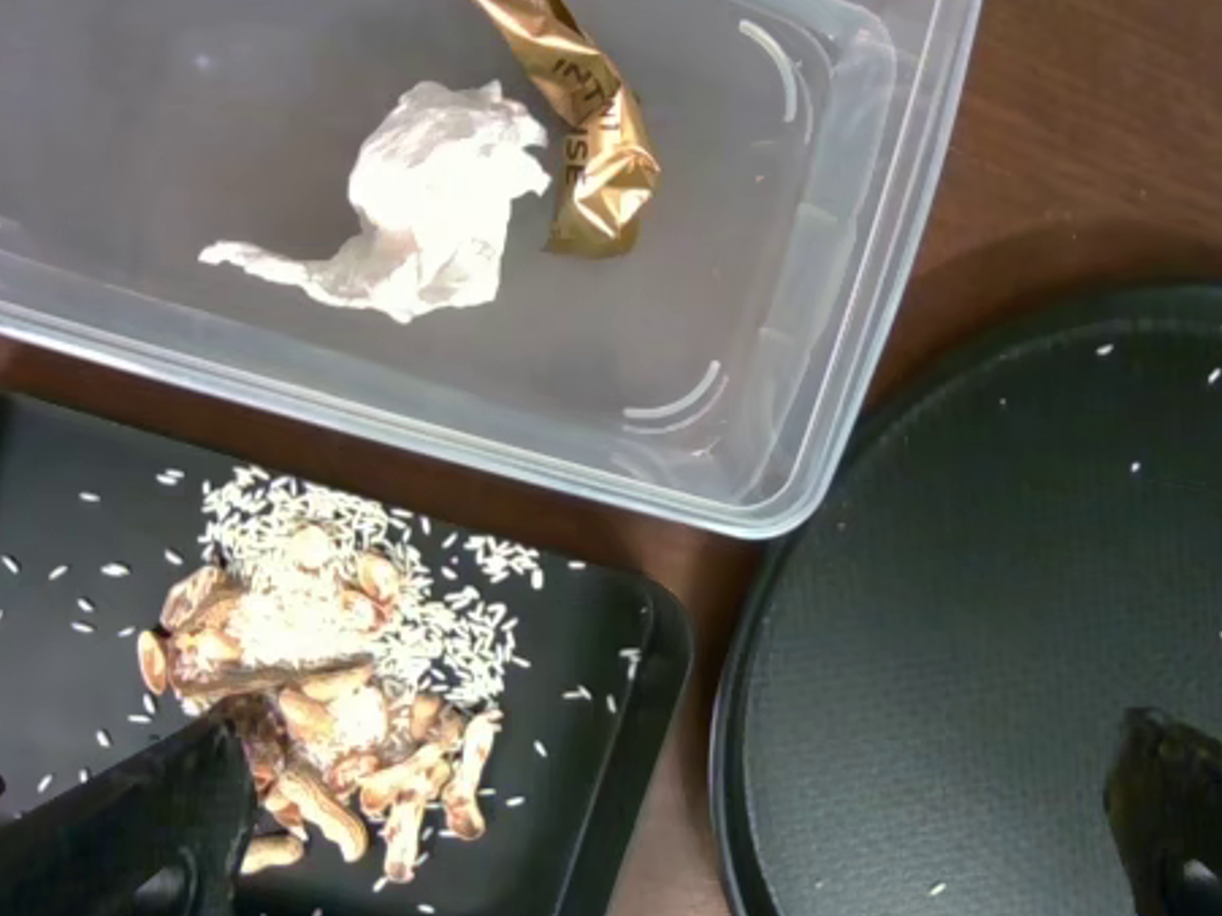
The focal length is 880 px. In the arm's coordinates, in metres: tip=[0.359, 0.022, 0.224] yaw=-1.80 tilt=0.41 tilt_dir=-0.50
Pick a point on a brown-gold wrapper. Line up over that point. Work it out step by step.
Brown-gold wrapper: at (611, 177)
Spot straight below the gripper: (610, 501)
Offset right in the image ~ -0.002 m
Offset up in the image ~ 0.110 m
Image right, in the arm's axes = (cos(yaw), sin(yaw)) = (cos(-1.80), sin(-1.80)) = (-0.227, -0.974)
Image up, in the arm's axes = (-sin(yaw), cos(yaw)) = (0.974, -0.227)
Move = offset right * image right + offset up * image up = -0.002 * (-0.227, -0.974) + 0.110 * (0.974, -0.227) = (0.108, -0.023) m
New position = tip + move = (0.359, 0.022) + (0.108, -0.023) = (0.467, -0.001) m
Distance to move = sqrt(0.108**2 + (-0.023)**2) = 0.110 m
Already lined up (within 0.02 m)? 0.110 >= 0.02, so no
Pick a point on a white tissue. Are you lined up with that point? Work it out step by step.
White tissue: at (443, 174)
Spot straight below the gripper: (610, 501)
Offset right in the image ~ -0.052 m
Offset up in the image ~ 0.105 m
Image right, in the arm's axes = (cos(yaw), sin(yaw)) = (cos(-1.80), sin(-1.80)) = (-0.227, -0.974)
Image up, in the arm's axes = (-sin(yaw), cos(yaw)) = (0.974, -0.227)
Move = offset right * image right + offset up * image up = -0.052 * (-0.227, -0.974) + 0.105 * (0.974, -0.227) = (0.114, 0.027) m
New position = tip + move = (0.359, 0.022) + (0.114, 0.027) = (0.473, 0.049) m
Distance to move = sqrt(0.114**2 + 0.027**2) = 0.117 m
Lined up (within 0.02 m)? 0.117 >= 0.02, so no
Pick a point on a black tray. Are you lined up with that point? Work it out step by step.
Black tray: at (9, 700)
Spot straight below the gripper: (610, 501)
Offset right in the image ~ -0.212 m
Offset up in the image ~ -0.070 m
Image right, in the arm's axes = (cos(yaw), sin(yaw)) = (cos(-1.80), sin(-1.80)) = (-0.227, -0.974)
Image up, in the arm's axes = (-sin(yaw), cos(yaw)) = (0.974, -0.227)
Move = offset right * image right + offset up * image up = -0.212 * (-0.227, -0.974) + (-0.070) * (0.974, -0.227) = (-0.020, 0.222) m
New position = tip + move = (0.359, 0.022) + (-0.020, 0.222) = (0.339, 0.244) m
Distance to move = sqrt((-0.020)**2 + 0.222**2) = 0.223 m
Lined up (within 0.02 m)? 0.223 >= 0.02, so no
